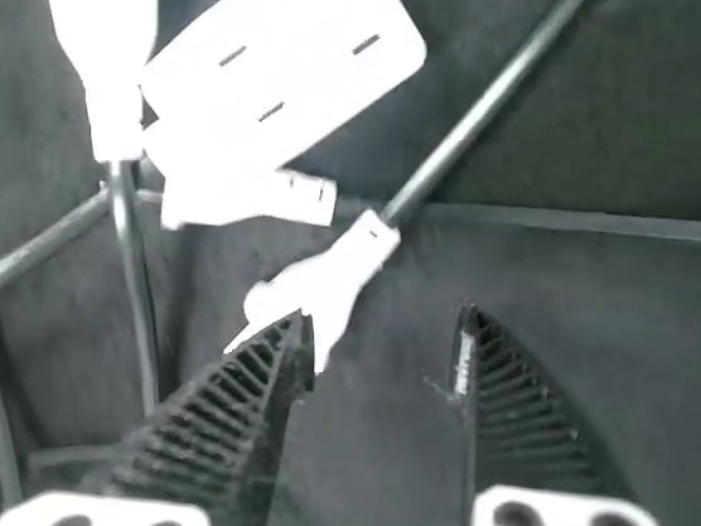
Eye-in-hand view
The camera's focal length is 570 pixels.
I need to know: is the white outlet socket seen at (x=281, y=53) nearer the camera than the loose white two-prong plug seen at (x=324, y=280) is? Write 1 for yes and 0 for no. 1
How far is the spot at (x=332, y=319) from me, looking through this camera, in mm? 133
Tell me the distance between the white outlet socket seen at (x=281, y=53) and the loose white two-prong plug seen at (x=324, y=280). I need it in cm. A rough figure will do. 5
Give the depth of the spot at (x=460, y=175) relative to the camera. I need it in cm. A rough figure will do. 13
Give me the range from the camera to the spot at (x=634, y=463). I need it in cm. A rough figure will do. 16
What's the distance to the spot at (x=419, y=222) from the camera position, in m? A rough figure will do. 0.14
